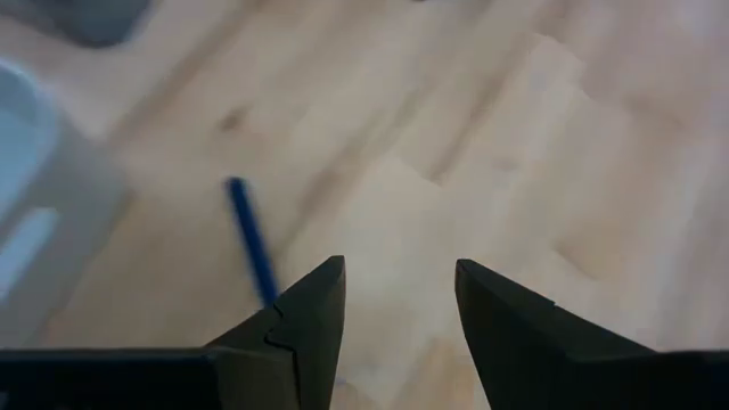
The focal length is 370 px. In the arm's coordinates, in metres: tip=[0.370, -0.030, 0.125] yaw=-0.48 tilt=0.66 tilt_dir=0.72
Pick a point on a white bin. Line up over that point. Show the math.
White bin: at (62, 187)
Spot straight below the gripper: (333, 290)
Gap right in the image ~ -0.124 m
Gap up in the image ~ 0.038 m
Image right, in the arm's axes = (cos(yaw), sin(yaw)) = (cos(-0.48), sin(-0.48)) = (0.887, -0.462)
Image up, in the arm's axes = (-sin(yaw), cos(yaw)) = (0.462, 0.887)
Move = gap right * image right + gap up * image up = -0.124 * (0.887, -0.462) + 0.038 * (0.462, 0.887) = (-0.092, 0.091) m
New position = tip + move = (0.370, -0.030) + (-0.092, 0.091) = (0.278, 0.061) m
Distance to move = sqrt((-0.092)**2 + 0.091**2) = 0.129 m
Lined up already (within 0.02 m)? 0.129 >= 0.02, so no
